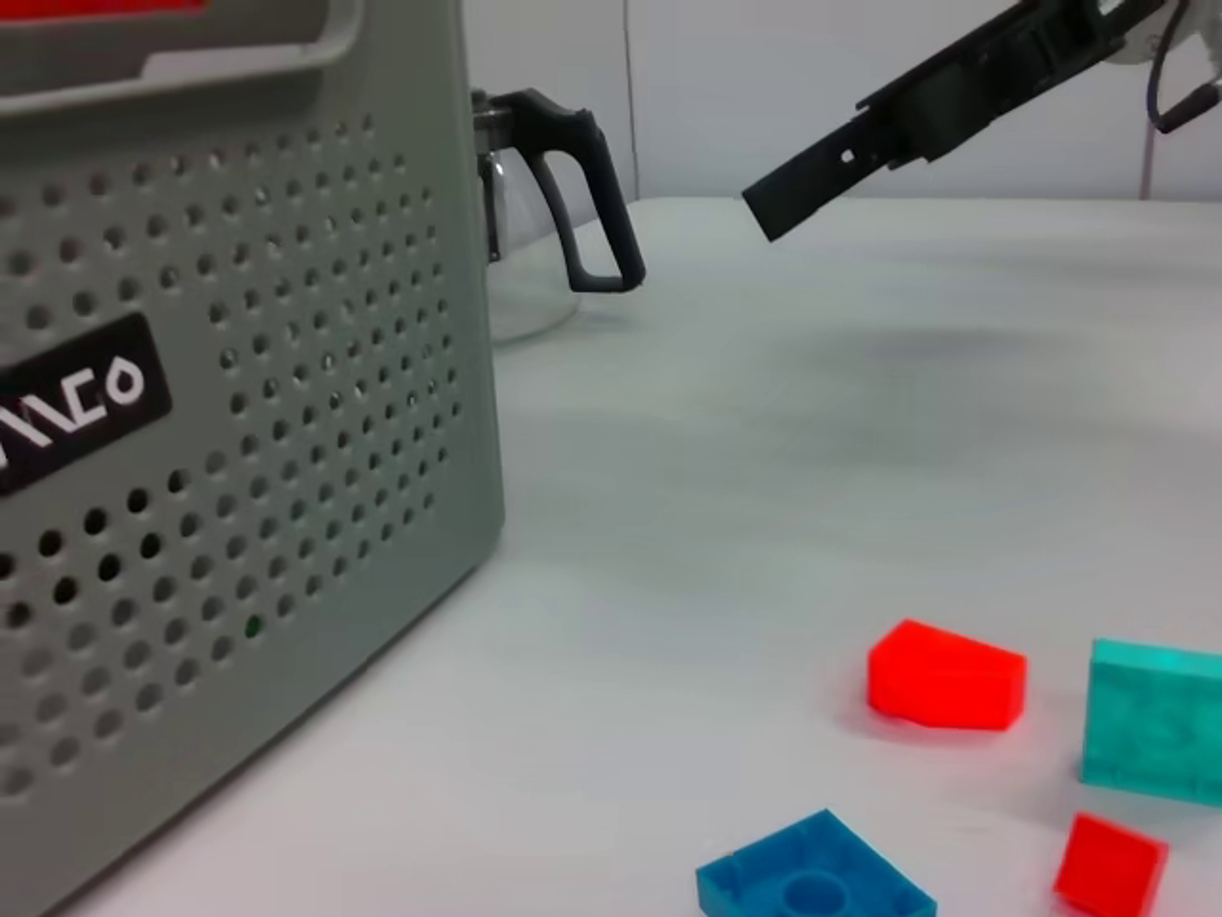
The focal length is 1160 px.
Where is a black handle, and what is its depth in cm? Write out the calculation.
Location: (545, 128)
Opposite edges: (535, 91), (622, 291)
Span in pixels = sqrt((622 - 535)^2 + (291 - 91)^2) = 218 px
True span: about 10.7 cm
Distance = focal length * true span / span in pixels = 1160 * 10.7 / 218 = 56.9 cm
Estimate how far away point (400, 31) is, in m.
0.292
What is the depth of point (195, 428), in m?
0.249
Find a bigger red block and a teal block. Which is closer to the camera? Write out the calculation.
Bigger red block: pixel (944, 679), depth: about 27.7 cm
Teal block: pixel (1156, 698), depth: about 24.5 cm
Compare the depths: 24.5 < 27.7
Closer to the camera: teal block
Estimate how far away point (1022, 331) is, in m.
0.552
